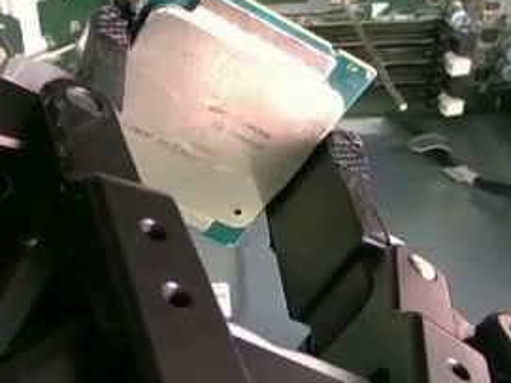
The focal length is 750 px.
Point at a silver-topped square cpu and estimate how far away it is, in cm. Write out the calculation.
Position in the image: (225, 110)
Opposite edges: (126, 57), (304, 160)
Size in pixels = √((304 − 126)² + (160 − 57)²) = 206 px
Physical size ≈ 4.2 cm
Distance from the camera = focal length × physical size / size in pixels = 750 × 4.2 / 206 = 15.3 cm
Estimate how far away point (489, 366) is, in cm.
11.1
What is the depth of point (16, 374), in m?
0.070
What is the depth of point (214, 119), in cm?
14.6
